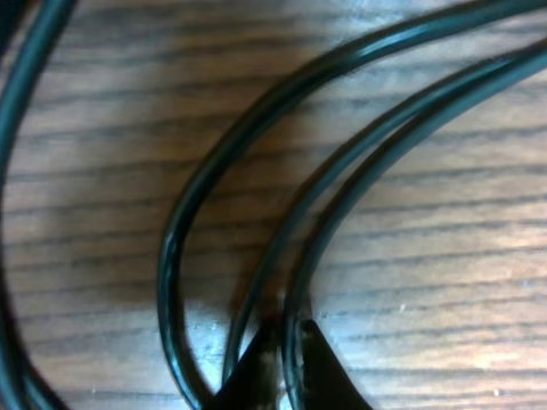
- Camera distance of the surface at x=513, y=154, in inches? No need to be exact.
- About 3 in
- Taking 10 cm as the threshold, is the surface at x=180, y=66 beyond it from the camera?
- Nope
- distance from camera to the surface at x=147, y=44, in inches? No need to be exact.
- About 3 in
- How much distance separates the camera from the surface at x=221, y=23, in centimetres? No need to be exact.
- About 7 cm
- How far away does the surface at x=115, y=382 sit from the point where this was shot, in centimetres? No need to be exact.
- About 10 cm
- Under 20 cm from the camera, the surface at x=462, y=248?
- Yep
